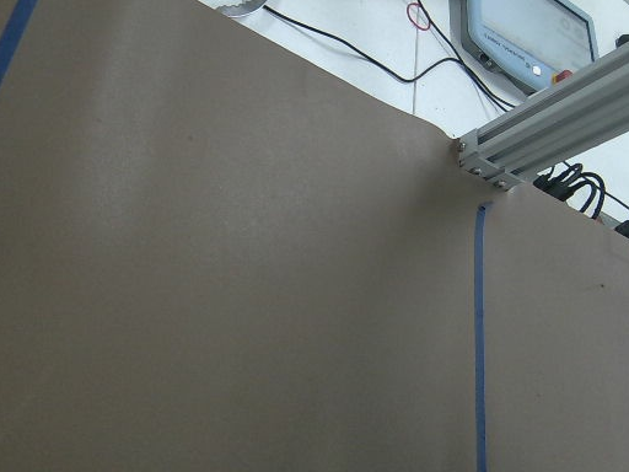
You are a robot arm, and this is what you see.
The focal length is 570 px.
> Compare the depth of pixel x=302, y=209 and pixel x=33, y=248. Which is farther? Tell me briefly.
That's pixel x=302, y=209.
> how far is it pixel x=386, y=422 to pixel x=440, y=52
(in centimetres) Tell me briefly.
That's roughly 53.9 cm.
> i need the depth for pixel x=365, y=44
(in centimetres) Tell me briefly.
Roughly 68.9 cm.
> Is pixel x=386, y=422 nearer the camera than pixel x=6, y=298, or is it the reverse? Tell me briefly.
Pixel x=6, y=298.
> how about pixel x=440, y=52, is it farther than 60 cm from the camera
yes
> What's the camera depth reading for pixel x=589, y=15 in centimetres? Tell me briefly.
Close to 106.8 cm.
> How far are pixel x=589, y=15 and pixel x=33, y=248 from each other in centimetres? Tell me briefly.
108.6 cm or so.
